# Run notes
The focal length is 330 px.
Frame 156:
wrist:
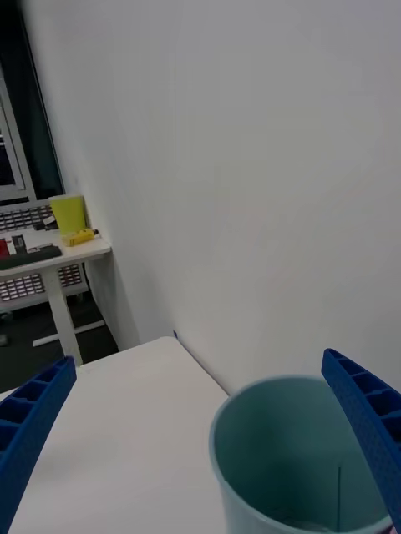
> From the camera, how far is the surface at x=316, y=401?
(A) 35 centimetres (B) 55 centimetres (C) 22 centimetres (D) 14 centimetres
(A)
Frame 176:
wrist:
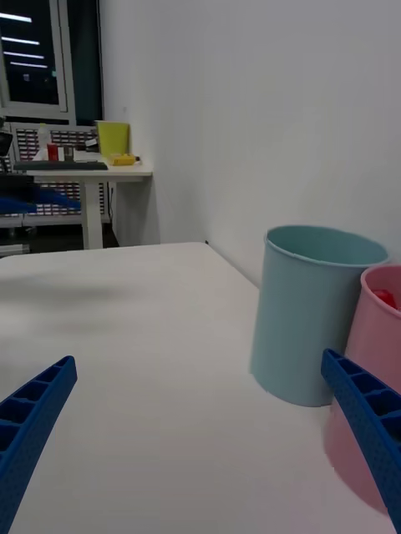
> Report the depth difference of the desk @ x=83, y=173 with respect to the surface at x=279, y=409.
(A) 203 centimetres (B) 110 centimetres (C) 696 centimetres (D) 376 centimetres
(B)
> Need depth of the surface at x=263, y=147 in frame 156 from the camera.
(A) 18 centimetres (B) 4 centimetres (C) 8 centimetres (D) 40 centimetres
(D)
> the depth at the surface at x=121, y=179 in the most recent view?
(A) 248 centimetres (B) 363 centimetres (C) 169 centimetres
(C)
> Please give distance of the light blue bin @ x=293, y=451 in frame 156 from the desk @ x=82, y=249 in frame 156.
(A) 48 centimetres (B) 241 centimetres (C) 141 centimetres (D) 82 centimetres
(C)
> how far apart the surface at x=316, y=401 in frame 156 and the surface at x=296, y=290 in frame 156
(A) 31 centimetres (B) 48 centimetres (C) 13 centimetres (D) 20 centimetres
(C)
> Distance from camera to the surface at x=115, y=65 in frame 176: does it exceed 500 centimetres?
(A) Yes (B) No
(B)
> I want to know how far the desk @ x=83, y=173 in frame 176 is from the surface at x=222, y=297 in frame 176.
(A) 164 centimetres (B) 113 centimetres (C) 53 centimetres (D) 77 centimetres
(B)
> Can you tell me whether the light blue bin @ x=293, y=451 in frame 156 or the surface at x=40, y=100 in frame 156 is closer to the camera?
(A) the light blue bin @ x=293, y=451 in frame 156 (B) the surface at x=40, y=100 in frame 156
(A)
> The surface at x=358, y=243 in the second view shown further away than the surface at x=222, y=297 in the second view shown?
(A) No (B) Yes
(A)
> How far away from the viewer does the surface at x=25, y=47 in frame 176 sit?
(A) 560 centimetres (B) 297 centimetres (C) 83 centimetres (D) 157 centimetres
(B)
